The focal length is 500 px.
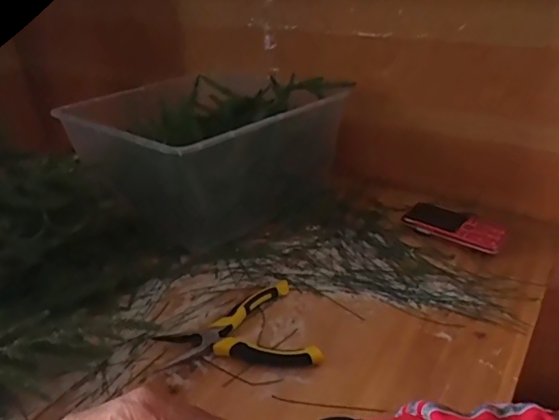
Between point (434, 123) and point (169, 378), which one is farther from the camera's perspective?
point (434, 123)

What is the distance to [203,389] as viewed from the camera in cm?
42.9

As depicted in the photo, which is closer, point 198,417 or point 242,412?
point 198,417

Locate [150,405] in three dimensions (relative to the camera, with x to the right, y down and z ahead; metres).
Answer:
(-0.071, 0.108, 0.277)

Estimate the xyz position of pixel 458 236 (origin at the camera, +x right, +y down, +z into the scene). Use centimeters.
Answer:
(21.2, 3.1, 59.4)

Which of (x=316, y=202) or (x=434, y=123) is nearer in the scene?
(x=316, y=202)

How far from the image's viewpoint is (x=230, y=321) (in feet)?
1.60

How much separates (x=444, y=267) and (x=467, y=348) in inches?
4.87

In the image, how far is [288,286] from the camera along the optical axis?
1.767ft

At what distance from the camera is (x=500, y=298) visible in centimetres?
51.1

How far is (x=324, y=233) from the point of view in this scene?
0.64 m

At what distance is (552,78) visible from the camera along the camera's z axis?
0.67 metres

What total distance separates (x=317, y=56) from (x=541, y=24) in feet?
1.25

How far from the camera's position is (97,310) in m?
0.54

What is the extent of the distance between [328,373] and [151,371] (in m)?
0.16

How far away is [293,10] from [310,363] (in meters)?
0.59

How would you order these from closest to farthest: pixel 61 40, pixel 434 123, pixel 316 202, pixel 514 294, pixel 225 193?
pixel 514 294, pixel 225 193, pixel 316 202, pixel 434 123, pixel 61 40

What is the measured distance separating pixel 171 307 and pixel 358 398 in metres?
0.22

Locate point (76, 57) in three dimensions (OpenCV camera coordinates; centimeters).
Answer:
(-43.0, -32.3, 106.1)

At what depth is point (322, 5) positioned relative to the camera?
29.80 inches

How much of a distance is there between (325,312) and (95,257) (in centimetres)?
28.5

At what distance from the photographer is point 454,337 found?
1.525ft

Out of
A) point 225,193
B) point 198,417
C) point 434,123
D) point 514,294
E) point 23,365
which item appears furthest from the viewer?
point 434,123
